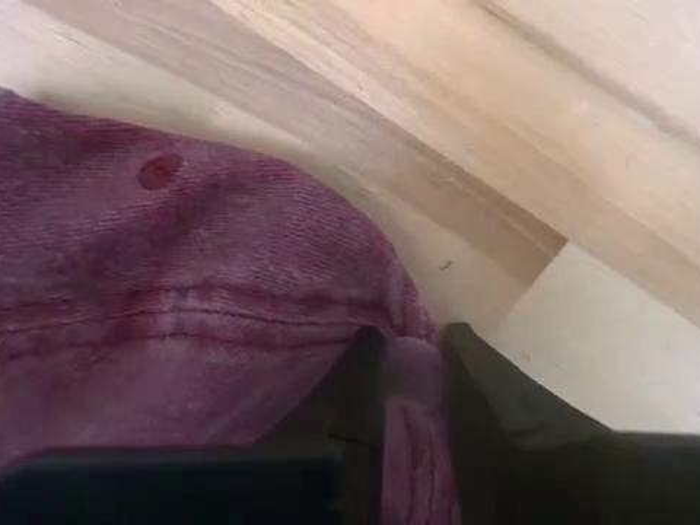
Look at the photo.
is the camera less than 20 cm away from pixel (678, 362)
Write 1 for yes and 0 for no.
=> 1
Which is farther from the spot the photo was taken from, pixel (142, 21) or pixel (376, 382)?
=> Pixel (142, 21)
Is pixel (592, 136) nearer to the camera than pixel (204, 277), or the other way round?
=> Pixel (592, 136)
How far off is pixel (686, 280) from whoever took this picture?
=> 9.5 cm
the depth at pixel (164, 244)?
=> 11.2 cm
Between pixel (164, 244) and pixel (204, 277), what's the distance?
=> 1.2 cm
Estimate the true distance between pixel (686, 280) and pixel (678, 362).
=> 1.9 cm
